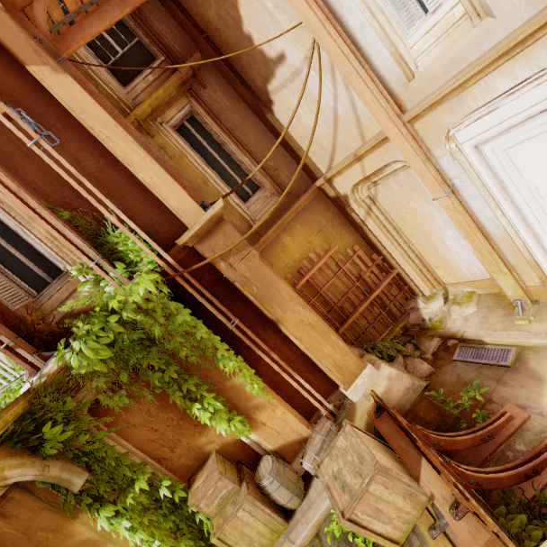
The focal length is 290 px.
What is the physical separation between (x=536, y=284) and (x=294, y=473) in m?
5.75

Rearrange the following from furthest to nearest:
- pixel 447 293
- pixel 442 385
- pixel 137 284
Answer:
pixel 447 293, pixel 442 385, pixel 137 284

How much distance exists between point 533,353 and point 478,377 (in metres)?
1.00

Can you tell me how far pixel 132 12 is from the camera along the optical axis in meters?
6.06

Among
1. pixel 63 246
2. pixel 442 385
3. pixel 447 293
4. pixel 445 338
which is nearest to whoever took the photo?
pixel 63 246

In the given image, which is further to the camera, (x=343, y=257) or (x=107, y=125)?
(x=343, y=257)

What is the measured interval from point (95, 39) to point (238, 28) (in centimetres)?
325

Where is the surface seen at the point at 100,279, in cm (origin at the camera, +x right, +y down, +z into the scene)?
(-275, 10, 458)

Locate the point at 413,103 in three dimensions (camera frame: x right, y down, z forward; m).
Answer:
(2.30, -2.81, 4.76)

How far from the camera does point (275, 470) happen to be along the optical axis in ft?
15.7

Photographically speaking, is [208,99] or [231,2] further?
[208,99]

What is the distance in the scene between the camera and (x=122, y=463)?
4523 mm

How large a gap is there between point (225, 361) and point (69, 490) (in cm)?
283

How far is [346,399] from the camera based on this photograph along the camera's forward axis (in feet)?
18.7

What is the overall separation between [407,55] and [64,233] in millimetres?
6003

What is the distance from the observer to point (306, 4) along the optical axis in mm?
4155

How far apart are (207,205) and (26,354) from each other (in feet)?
11.4

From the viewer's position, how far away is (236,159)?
7.10m

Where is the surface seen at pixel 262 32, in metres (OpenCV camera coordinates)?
(-0.20, -4.50, 5.39)

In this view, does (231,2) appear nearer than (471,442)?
No

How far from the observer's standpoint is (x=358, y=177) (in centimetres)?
623

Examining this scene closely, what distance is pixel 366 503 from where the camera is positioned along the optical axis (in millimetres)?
3434

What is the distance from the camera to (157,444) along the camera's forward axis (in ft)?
16.2
